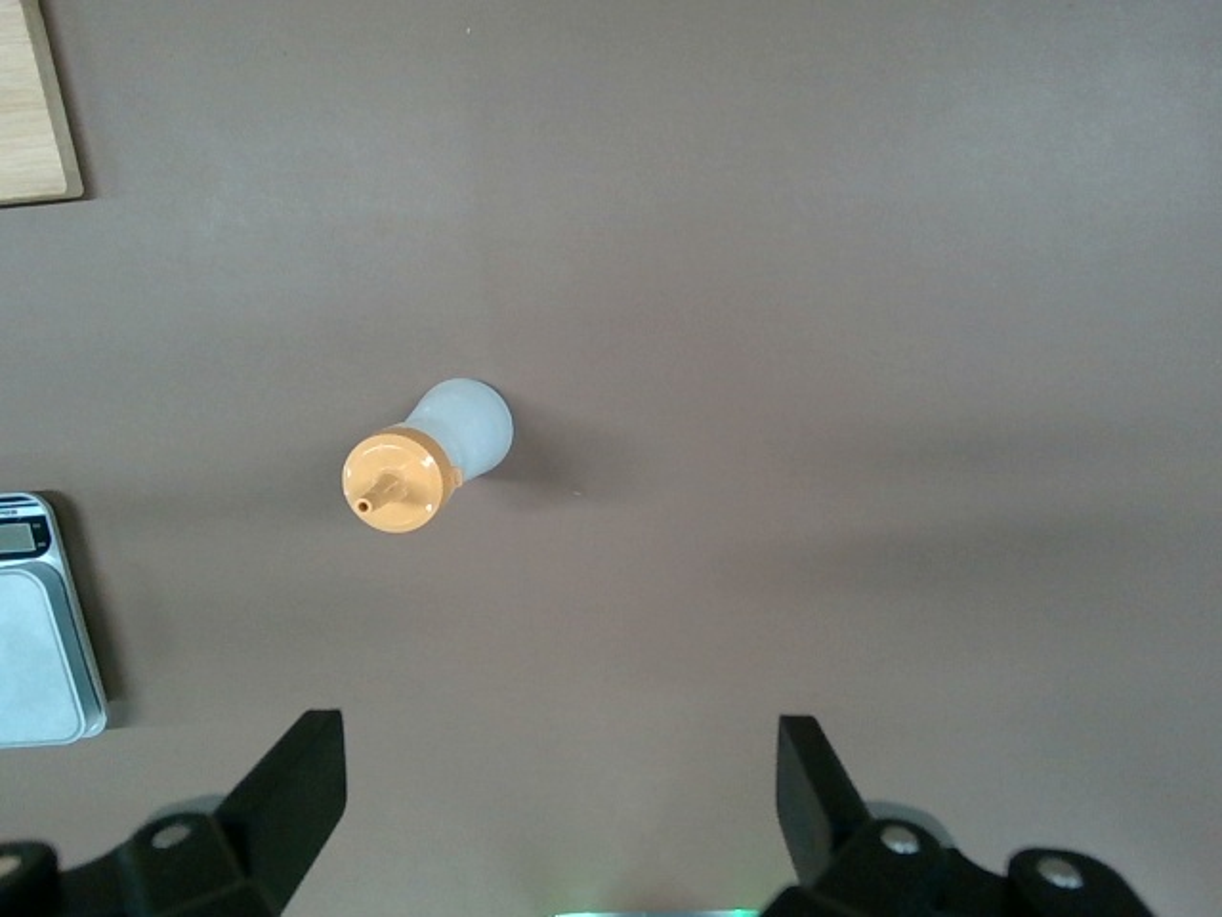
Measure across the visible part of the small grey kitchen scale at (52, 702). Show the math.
Real size ≈ 18.0 cm
Edges: (53, 516), (53, 744)
Size in the image = 744 - 516 = 228 px
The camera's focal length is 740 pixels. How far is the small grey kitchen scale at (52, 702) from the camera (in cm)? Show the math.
Depth = focal length · real size / size in the image = 740 · 18.0 / 228 = 58.4 cm
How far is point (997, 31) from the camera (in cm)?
45.7
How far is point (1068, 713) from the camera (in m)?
0.565
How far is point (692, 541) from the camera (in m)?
0.544
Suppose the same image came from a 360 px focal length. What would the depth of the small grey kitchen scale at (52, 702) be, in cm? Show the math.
Depth = focal length · real size / size in the image = 360 · 18.0 / 228 = 28.4 cm
